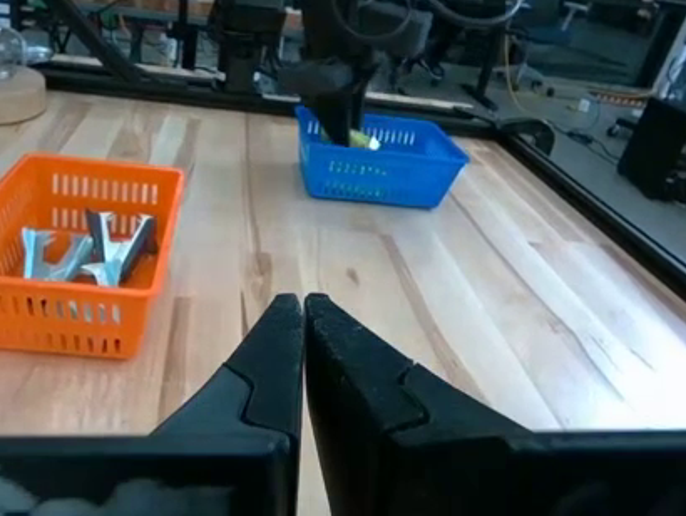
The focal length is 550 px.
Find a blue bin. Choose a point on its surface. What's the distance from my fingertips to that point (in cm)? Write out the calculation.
Where the fingertips would meet: at (316, 328), depth ≈ 10.9 cm
Blue bin: at (404, 175), depth ≈ 49.3 cm
Forward = object depth - fingertip depth = 49.3 - 10.9 = 38.4 cm
Right of the fingertips ≈ 11.7 cm
Down from the fingertips ≈ -7.3 cm
Distance = √(forward² + right² + down²) = √(38.4² + 11.7² + (-7.3)²) = 40.8 cm
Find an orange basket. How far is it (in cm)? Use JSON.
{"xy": [81, 319], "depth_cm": 28.2}
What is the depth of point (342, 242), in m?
0.450
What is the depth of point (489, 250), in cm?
47.4
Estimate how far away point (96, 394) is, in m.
0.277
